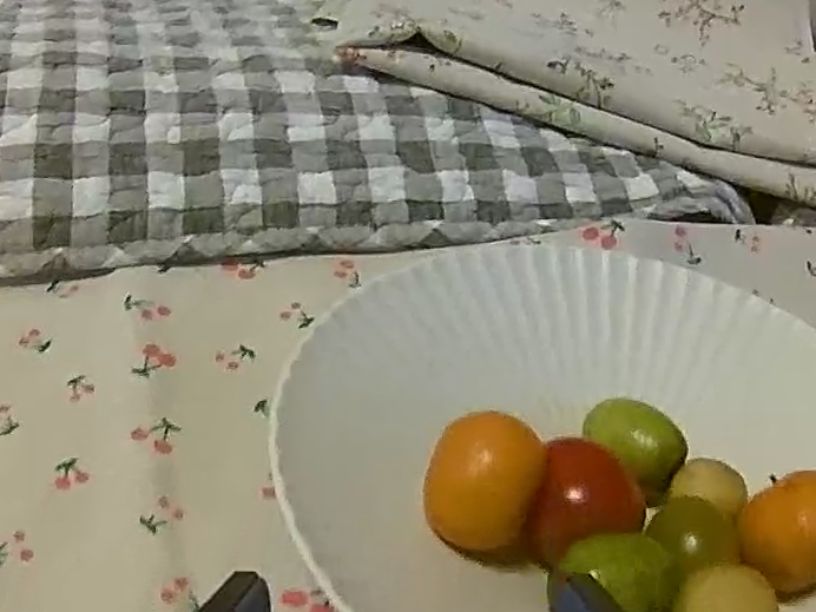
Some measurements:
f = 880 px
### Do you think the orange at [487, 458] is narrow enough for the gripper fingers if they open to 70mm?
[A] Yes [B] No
A

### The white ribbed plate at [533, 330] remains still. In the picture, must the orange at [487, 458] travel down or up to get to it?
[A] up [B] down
A

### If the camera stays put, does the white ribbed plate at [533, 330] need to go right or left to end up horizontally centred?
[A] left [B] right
A

